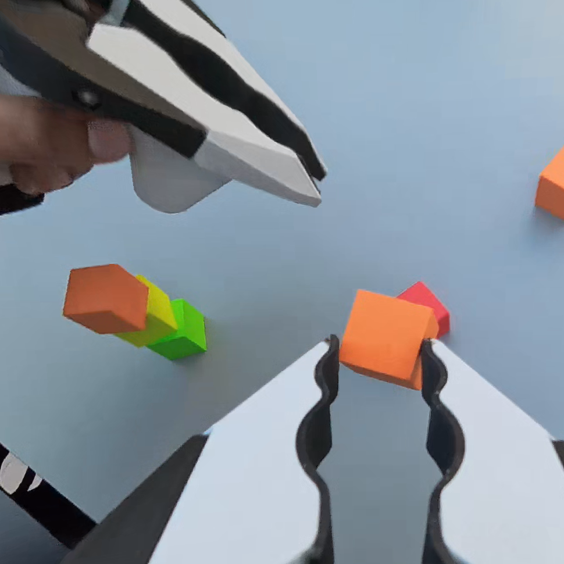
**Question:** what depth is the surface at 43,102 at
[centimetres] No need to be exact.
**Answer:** 20

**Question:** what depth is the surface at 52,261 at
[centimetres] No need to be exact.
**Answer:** 39

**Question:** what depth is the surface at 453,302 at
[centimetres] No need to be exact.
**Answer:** 26

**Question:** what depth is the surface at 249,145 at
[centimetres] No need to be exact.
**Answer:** 21

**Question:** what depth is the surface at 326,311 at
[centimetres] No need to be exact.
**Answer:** 29

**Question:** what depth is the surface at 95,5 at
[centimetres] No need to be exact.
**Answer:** 22

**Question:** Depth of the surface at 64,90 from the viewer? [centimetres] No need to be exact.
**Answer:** 18

